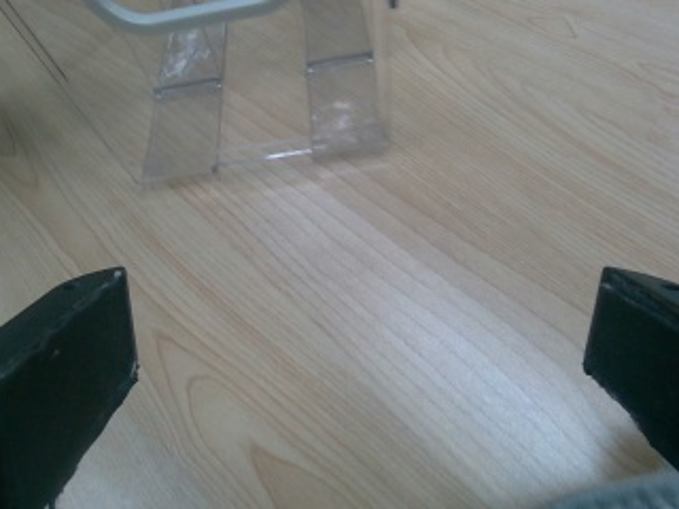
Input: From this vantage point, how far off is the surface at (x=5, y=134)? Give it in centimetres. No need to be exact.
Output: ~30 cm.
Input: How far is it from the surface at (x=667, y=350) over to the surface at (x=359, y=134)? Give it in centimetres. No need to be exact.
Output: ~21 cm.
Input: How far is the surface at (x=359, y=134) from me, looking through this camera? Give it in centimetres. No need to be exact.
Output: ~26 cm.
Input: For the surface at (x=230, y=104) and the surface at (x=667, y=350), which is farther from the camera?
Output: The surface at (x=230, y=104).
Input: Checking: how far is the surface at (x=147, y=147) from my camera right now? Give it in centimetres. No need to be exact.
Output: ~28 cm.
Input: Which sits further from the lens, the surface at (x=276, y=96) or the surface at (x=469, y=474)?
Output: The surface at (x=276, y=96).
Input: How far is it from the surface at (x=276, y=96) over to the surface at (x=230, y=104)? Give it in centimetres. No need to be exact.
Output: ~3 cm.
